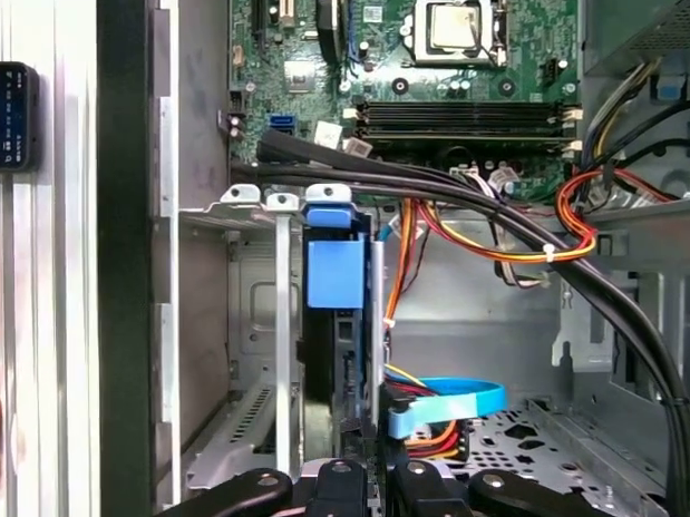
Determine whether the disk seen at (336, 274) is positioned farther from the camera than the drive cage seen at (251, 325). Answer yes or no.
No.

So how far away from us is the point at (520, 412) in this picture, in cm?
Roughly 31.0 cm.

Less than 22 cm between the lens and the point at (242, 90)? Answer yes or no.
No.

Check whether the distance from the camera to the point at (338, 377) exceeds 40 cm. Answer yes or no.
No.

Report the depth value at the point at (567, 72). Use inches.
Roughly 12.1 in.

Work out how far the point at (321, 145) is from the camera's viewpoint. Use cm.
Roughly 24.2 cm.

